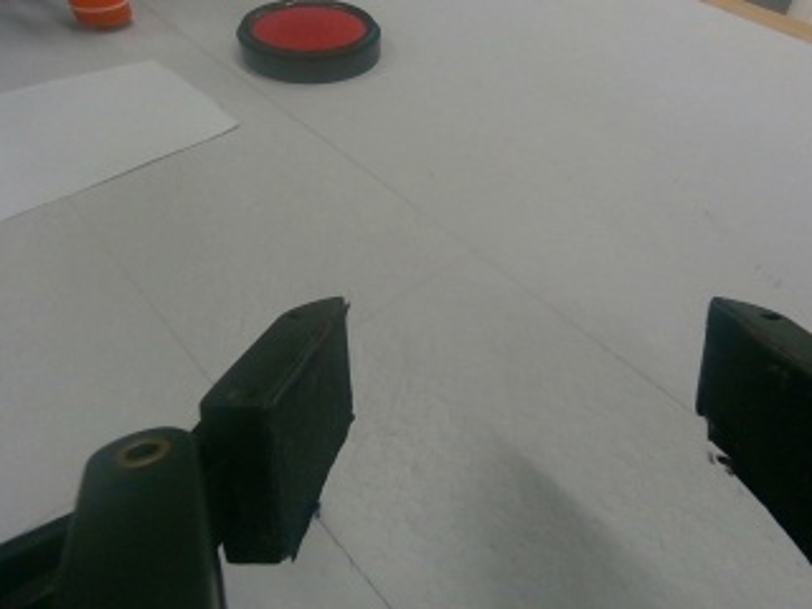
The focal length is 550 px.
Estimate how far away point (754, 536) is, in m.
0.132
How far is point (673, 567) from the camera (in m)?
0.126
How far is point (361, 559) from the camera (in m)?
0.123
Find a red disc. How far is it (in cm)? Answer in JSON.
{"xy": [295, 29], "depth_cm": 27.0}
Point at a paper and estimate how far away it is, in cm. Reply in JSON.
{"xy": [41, 140], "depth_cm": 21.3}
